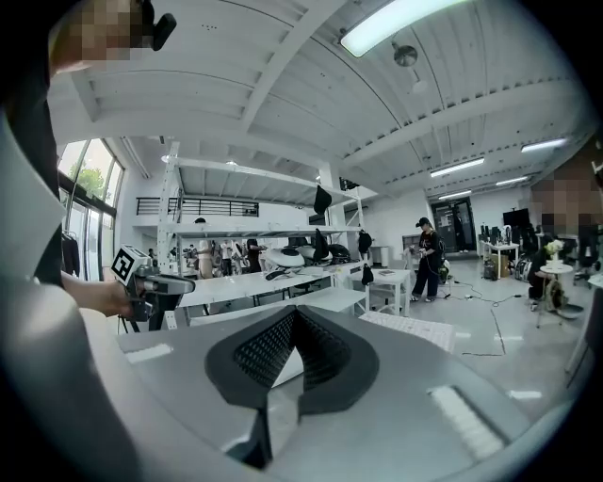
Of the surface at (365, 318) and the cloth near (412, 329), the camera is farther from the surface at (365, 318).
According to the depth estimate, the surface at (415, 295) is 2.14 metres from the camera.
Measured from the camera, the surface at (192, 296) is 0.69 metres away.
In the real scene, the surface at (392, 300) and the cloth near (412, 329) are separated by 1.62 metres, point to point.
